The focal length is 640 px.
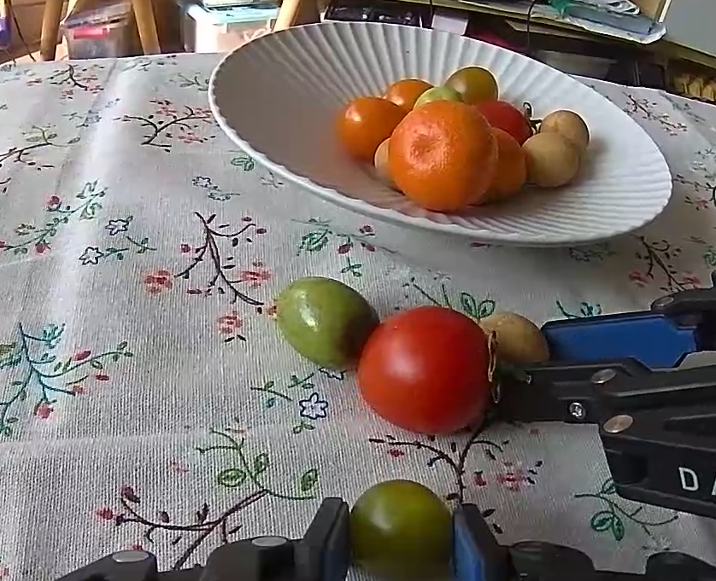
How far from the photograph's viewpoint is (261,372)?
7.76 inches

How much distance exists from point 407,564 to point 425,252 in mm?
135

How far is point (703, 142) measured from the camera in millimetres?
401

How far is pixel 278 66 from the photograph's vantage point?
29.6cm

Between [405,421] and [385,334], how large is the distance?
25 millimetres

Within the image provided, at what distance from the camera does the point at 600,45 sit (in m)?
1.20

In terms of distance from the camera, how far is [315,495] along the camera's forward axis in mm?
167

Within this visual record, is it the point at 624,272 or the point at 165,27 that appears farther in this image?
the point at 165,27

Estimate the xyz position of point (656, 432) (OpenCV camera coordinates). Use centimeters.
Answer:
(5.9, 2.7, 11.4)

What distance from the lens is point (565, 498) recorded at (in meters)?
0.17

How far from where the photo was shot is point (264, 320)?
21.5 cm

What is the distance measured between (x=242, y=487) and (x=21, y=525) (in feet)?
0.21

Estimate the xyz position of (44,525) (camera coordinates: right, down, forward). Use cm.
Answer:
(-8.5, 6.0, 14.6)

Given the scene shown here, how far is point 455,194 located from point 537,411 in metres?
0.09

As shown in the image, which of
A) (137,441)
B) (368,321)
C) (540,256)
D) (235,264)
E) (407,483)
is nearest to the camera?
(407,483)

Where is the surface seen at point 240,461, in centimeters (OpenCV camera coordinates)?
(-3.3, 4.7, 17.1)

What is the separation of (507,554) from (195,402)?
111 mm

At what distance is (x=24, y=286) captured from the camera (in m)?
0.21

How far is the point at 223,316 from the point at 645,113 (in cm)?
35.7

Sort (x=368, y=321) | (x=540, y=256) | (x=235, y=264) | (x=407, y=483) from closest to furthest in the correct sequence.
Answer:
(x=407, y=483)
(x=368, y=321)
(x=235, y=264)
(x=540, y=256)

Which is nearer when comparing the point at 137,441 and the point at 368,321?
the point at 137,441

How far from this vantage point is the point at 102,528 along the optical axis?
150mm

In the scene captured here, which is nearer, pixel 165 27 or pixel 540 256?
pixel 540 256
